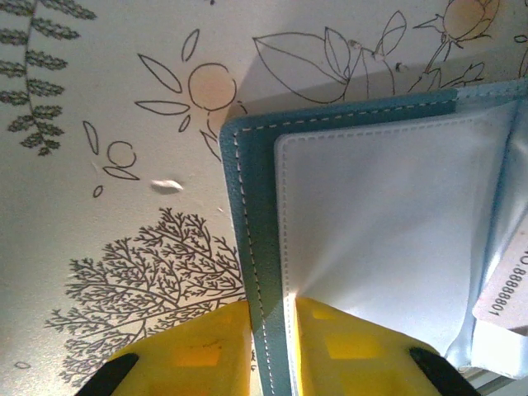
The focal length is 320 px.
Pointing the fingers straight at the card holder at (378, 218) calls for a shift of 2.8 cm to the right and 3.0 cm up.
Only counting the approach direction, the card holder at (378, 218) is forward of the fingertip plane by 0.6 cm.
